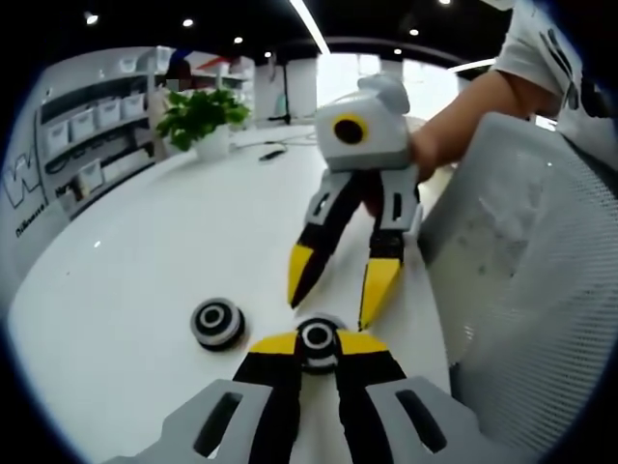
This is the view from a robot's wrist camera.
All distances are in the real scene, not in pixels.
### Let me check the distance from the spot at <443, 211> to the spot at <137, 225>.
511 mm

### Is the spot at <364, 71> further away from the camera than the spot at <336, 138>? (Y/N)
Y

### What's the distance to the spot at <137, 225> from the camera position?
291 mm

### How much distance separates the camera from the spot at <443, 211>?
217 mm

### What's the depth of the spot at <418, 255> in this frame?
208 mm

